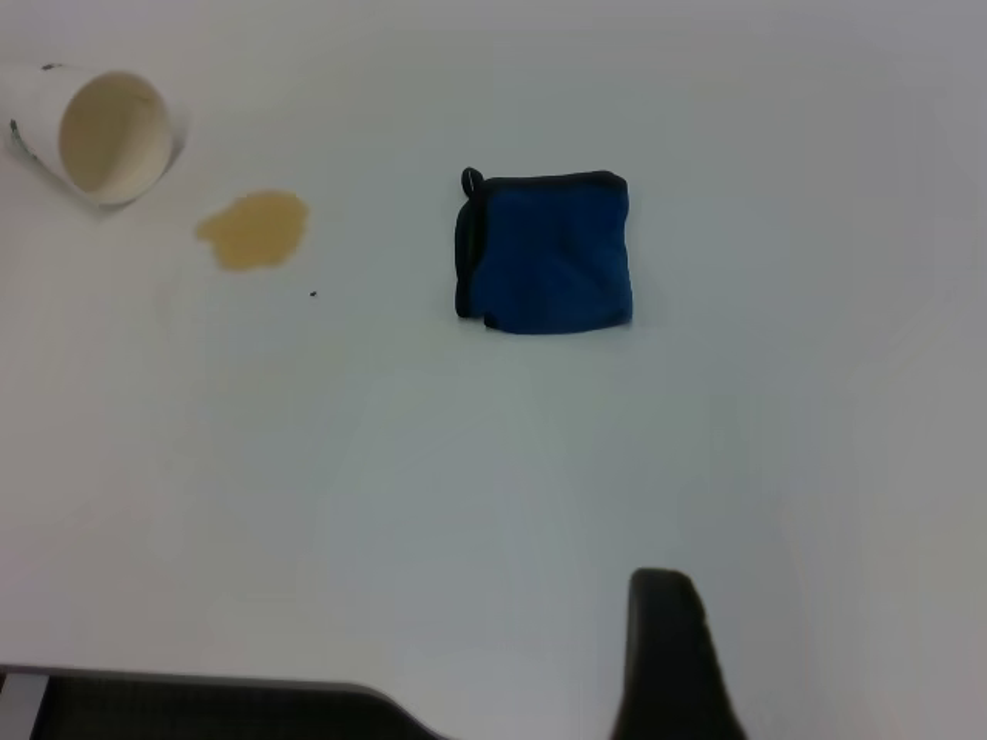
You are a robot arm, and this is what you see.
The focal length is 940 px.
Q: Determine whether the blue rag is narrower than 6cm.
A: No.
Q: What does the tea stain measure across (centimetres)? Just the number.
A: 6.9
Q: What depth would a depth sensor at the camera report for the blue rag (centimetres)? Just the number.
A: 59.4
Q: Which of the two, the table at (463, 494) or the tea stain, is further from the camera?
A: tea stain
